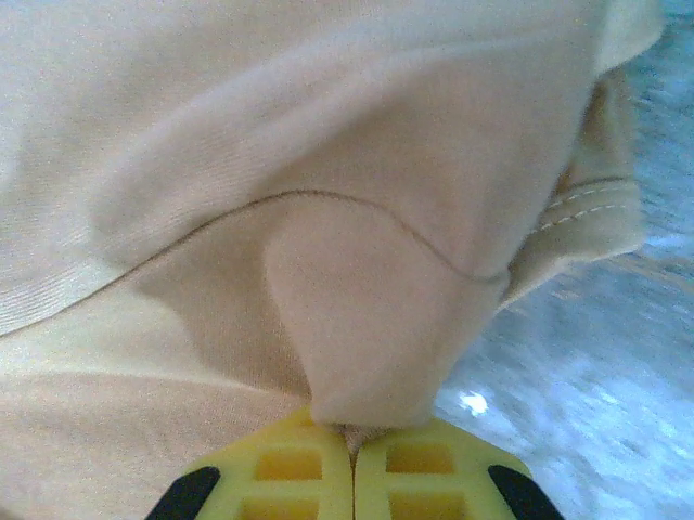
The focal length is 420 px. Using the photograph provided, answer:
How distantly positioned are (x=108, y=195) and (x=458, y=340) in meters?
0.08

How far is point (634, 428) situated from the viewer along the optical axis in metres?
0.11

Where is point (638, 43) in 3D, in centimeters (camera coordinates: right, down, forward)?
(5.9, -4.4, 8.5)

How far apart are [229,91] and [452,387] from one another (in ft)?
0.28

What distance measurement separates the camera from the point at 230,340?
0.10 metres

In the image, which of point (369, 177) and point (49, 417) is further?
point (49, 417)

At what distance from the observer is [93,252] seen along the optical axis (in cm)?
9.7

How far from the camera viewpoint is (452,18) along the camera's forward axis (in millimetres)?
82

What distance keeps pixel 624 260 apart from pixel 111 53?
0.407ft

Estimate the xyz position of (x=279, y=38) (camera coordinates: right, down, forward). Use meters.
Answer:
(-0.014, -0.046, 0.087)

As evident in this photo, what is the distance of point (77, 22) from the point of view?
89 millimetres

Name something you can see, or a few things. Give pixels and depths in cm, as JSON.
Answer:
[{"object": "double-stitched hem", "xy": [586, 206], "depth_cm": 9.0}]

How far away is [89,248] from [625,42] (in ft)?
0.41

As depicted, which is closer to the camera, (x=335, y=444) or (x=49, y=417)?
(x=335, y=444)

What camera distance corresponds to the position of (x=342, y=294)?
0.09m

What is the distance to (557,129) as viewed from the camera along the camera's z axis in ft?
0.27

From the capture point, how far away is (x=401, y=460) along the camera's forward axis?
0.07m

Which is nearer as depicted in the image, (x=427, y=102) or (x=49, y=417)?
(x=427, y=102)
